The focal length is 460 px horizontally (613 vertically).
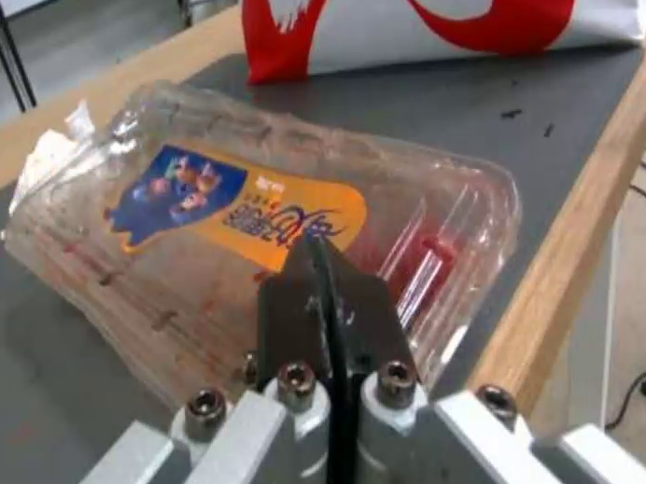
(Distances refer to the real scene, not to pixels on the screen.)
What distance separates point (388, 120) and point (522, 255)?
130 millimetres

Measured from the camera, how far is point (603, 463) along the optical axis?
0.245ft

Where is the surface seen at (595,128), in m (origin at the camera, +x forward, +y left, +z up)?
(0.240, -0.133, 0.042)

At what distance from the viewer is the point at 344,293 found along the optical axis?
120mm

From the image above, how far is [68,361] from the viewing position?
0.180m

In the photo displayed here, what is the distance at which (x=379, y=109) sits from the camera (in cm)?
30.9

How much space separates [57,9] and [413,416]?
9.887 feet

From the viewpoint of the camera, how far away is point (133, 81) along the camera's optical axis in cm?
55.2

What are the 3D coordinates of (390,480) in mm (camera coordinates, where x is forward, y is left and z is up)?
(92, -14, -36)

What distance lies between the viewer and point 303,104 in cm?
34.7

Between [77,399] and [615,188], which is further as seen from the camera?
[615,188]

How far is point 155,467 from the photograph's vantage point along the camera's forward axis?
0.071m

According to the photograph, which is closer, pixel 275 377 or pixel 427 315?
pixel 275 377

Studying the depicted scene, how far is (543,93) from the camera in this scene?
277 mm

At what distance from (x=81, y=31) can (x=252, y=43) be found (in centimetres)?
271.7

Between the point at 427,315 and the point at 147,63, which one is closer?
the point at 427,315

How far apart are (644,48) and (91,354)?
340 millimetres
